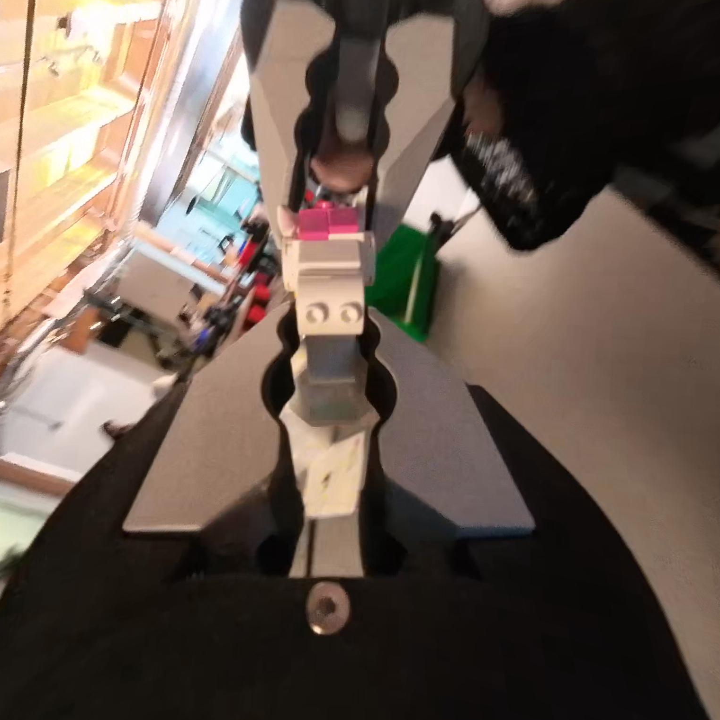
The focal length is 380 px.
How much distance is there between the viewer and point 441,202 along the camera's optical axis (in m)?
0.99

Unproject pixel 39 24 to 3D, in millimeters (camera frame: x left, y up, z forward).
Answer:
(2517, 2637, 2711)

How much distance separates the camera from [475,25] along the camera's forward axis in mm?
144

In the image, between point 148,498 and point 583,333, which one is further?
point 583,333

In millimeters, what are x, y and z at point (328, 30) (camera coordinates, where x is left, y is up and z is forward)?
(12, 123, 137)

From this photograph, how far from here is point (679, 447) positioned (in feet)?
0.95

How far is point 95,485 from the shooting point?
6.7cm

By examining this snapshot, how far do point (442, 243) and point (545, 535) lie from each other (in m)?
0.79

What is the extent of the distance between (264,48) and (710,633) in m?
0.37

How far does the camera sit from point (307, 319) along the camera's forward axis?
10.1 cm

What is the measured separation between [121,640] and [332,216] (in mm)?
96

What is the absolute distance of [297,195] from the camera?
120mm

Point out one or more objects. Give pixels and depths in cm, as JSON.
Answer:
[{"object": "bench", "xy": [591, 360], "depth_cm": 37.3}, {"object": "lego build", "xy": [328, 286], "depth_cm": 10.0}]

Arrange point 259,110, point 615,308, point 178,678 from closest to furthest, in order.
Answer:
point 178,678
point 259,110
point 615,308

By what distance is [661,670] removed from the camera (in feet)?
0.17

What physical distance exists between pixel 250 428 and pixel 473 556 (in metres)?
0.05

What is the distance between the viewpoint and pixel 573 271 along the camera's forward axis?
43.7 centimetres
